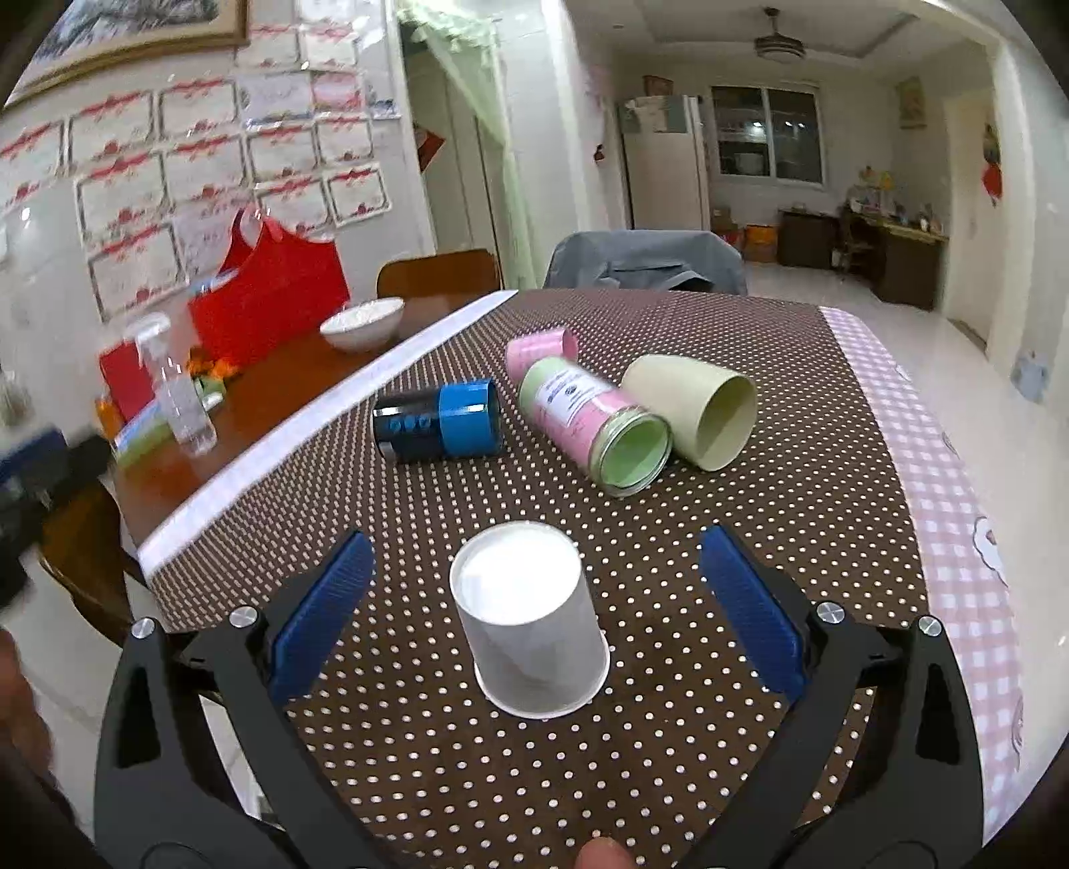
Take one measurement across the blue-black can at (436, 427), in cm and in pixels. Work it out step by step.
True size ~ 6.1 cm
Edges: (432, 389), (440, 459)
Size in the image = sqrt((440 - 432)**2 + (459 - 389)**2) = 70 px
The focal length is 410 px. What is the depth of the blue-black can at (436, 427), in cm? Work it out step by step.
Depth = focal length * true size / size in the image = 410 * 6.1 / 70 = 35.7 cm
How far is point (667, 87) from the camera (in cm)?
281.0
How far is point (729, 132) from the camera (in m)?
3.52
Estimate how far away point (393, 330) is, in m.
0.71
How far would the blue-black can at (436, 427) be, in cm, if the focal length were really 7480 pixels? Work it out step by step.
Depth = focal length * true size / size in the image = 7480 * 6.1 / 70 = 651.8 cm
